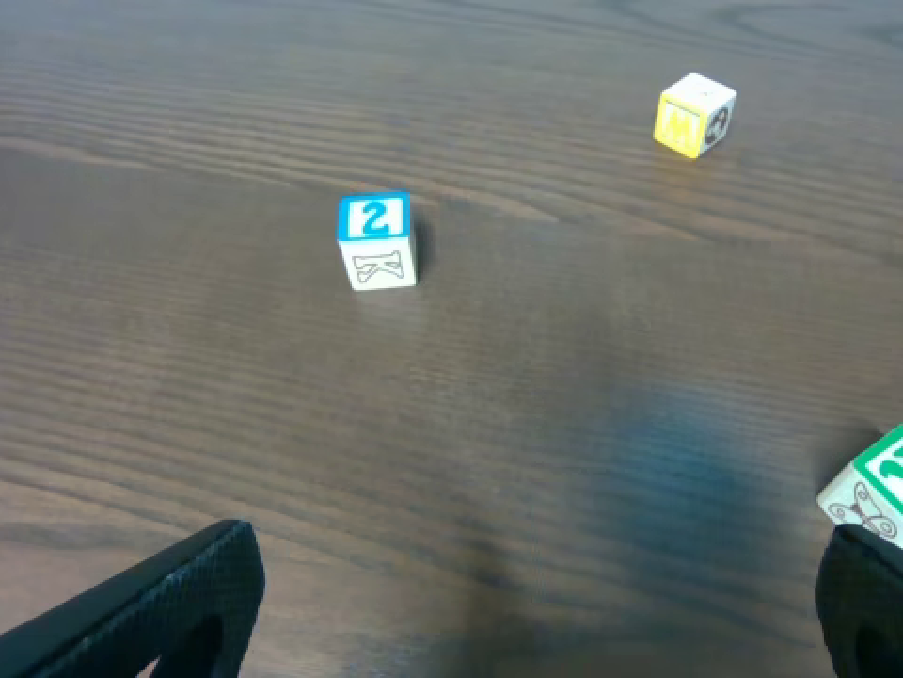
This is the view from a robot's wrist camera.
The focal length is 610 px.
how far do the fingers have to go forward to get to the block at [900, 490]
Measure in inches. Round it. Digits only.
Answer:
3
Which way should I jog the tool to line it up with the block at [900, 490], left or right?
Answer:
right
